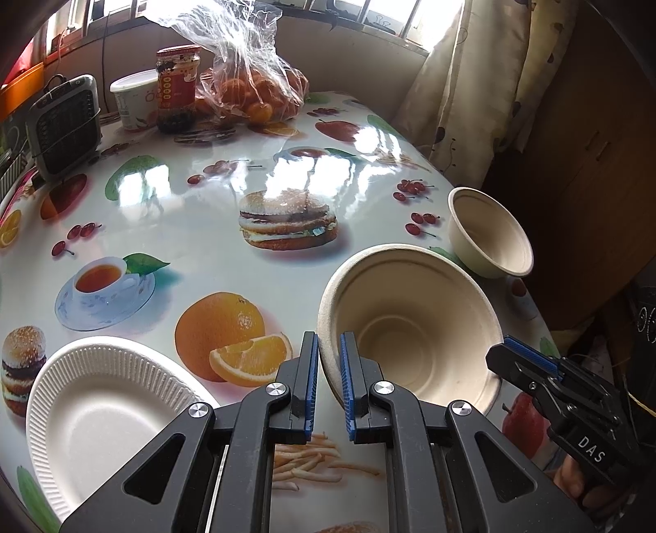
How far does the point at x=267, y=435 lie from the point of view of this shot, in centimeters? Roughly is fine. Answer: 6 cm.
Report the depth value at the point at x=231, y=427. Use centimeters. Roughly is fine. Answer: It's 7 cm away.
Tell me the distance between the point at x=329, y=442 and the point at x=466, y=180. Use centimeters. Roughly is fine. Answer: Somewhere around 59 cm.
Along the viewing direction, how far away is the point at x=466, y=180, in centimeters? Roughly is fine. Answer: 50 cm or so.
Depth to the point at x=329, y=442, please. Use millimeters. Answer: Roughly 137 mm.
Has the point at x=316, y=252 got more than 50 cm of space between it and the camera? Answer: no
